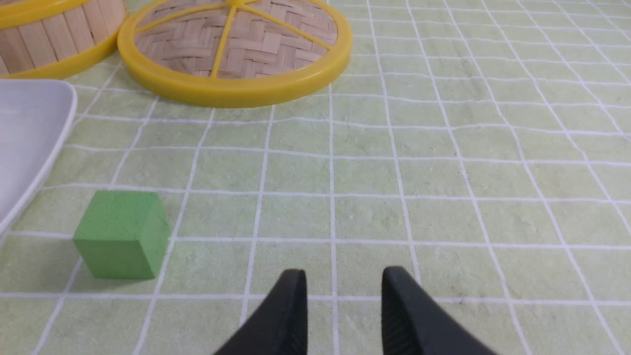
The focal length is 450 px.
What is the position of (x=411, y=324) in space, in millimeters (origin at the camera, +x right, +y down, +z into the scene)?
(17, 26, 85)

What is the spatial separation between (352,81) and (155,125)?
17.9 cm

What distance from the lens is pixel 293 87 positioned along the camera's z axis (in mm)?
383

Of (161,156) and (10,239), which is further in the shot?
(161,156)

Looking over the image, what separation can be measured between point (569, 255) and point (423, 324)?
23.6 centimetres

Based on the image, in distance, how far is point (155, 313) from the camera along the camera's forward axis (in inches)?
9.35

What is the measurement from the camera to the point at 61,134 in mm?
302

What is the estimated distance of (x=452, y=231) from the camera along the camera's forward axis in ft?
0.95

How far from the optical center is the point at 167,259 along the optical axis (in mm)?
263

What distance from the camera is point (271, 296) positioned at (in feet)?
0.32

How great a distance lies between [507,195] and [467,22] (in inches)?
11.34

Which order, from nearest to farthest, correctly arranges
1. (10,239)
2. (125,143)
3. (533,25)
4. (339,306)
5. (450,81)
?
1. (339,306)
2. (10,239)
3. (125,143)
4. (450,81)
5. (533,25)

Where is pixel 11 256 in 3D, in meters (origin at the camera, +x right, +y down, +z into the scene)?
(-0.182, 0.041, 0.260)

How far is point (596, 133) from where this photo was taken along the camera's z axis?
1.227 feet

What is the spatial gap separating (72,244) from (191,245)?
0.07m

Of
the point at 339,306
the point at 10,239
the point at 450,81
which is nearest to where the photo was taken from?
the point at 339,306

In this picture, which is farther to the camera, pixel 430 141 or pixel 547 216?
pixel 430 141

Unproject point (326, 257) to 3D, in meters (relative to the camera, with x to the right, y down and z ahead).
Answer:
(0.001, 0.043, 0.269)

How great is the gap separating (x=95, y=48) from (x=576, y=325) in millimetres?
439

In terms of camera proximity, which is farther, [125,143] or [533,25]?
[533,25]

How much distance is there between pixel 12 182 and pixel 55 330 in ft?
0.41

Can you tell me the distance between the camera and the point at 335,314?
24.2cm

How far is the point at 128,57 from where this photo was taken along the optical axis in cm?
40.2
